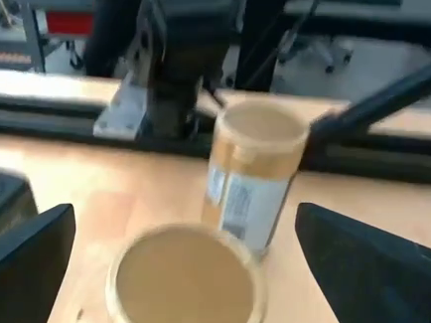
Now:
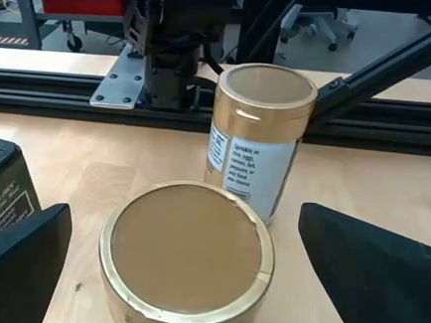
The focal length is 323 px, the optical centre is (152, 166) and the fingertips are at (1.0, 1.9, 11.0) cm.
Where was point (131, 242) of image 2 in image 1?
[135, 279]
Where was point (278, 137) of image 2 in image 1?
[273, 174]
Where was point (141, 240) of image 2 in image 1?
[142, 281]
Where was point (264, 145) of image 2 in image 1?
[259, 181]
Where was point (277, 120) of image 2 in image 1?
[272, 158]
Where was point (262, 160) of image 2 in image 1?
[257, 195]
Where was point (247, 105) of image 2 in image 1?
[243, 144]
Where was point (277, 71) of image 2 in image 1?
[271, 112]
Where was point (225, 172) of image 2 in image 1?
[223, 205]
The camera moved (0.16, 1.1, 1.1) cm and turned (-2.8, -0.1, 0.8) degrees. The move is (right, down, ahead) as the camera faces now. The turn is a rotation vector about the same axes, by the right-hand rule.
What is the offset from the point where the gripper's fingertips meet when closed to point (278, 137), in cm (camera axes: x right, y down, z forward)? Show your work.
Match in image 1: (273, 174)
Lens distortion: small
Without the rotation = (273, 174) rotated by (2.8, 0.1, -0.8) degrees = (274, 157)
Disparity in y = 157 - 137 = 20 px
Pixels from centre = 157 - 166 = -9 px
Depth = (focal length × move down - pixels from centre × move ahead) / disparity = (323 × 1.1 - (-9) × 1.1) / 20 = (355.3 - (-9.9)) / 20 = 365.2 / 20 = 18.3 cm
Right of the camera = (x - centre x) × depth / focal length = (278 - 152) × 18.3 / 323 = 7.1 cm
Down from the camera = (y - centre y) × depth / focal length = (137 - 166) × 18.3 / 323 = -1.6 cm
From the fingertips = (right, down, depth) - fingertips = (7.1, -1.6, 18.3) - (1.0, 1.9, 11.0) = (6.1, -3.5, 7.3) cm
Between the fingers? no
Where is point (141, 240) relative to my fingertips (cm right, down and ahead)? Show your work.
Match in image 1: (142, 281)
Lens distortion: small
Without the rotation = (142, 281) rotated by (2.8, 0.1, -0.8) degrees = (144, 264)
Disparity in y = 264 - 240 = 24 px
Pixels from centre = 264 - 166 = 98 px
Depth = (focal length × move down - pixels from centre × move ahead) / disparity = (323 × 1.1 - 98 × 1.1) / 24 = (355.3 - 107.8) / 24 = 247.5 / 24 = 10.3 cm
Right of the camera = (x - centre x) × depth / focal length = (141 - 152) × 10.3 / 323 = -0.4 cm
Down from the camera = (y - centre y) × depth / focal length = (240 - 166) × 10.3 / 323 = 2.4 cm
From the fingertips = (right, down, depth) - fingertips = (-0.4, 2.4, 10.3) - (1.0, 1.9, 11.0) = (-1.4, 0.5, -0.7) cm
Between the fingers? yes
